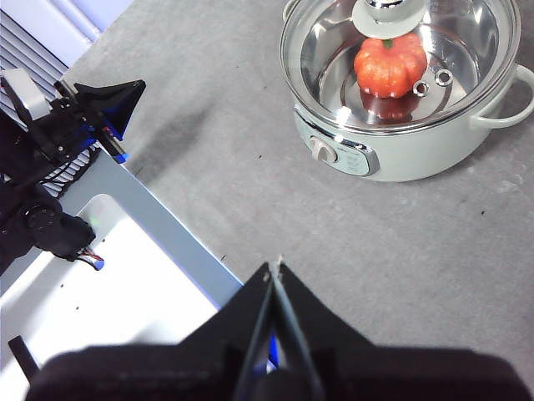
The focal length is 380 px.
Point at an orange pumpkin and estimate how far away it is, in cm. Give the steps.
Pixel: (388, 66)
Edges: (355, 71), (426, 63)
Size in pixels = √((426 − 355)² + (71 − 63)²) = 71 px
True size ≈ 8.0 cm
Depth = focal length × true size / size in pixels = 380 × 8.0 / 71 = 42.8 cm
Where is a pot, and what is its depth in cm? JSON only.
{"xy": [436, 129], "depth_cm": 36.2}
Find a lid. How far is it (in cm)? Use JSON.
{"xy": [470, 50], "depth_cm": 45.5}
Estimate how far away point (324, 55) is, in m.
0.502
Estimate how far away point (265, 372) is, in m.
0.109
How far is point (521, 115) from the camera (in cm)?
35.0
